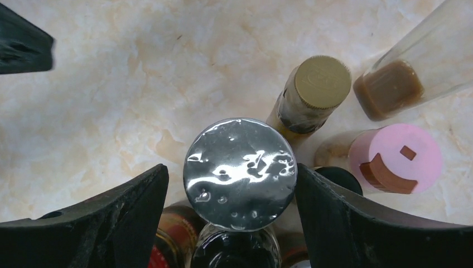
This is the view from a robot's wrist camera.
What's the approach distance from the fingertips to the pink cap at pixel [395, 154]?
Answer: 10 millimeters
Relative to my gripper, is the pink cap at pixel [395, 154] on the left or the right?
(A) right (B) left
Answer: (A)
